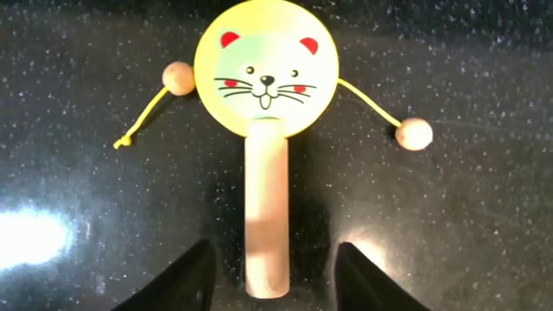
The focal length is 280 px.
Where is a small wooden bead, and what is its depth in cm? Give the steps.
Location: (177, 78)
Endpoints: (178, 61), (178, 95)
Size in the image = 95 − 61 = 34 px
Physical size ≈ 1.1 cm
Distance from the camera = focal length × physical size / size in the image = 280 × 1.1 / 34 = 9.1 cm
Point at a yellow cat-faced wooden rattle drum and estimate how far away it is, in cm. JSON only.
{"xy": [265, 80], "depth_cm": 9.7}
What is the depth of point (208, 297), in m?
0.090
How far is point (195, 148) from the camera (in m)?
0.109
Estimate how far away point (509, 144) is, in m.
0.110
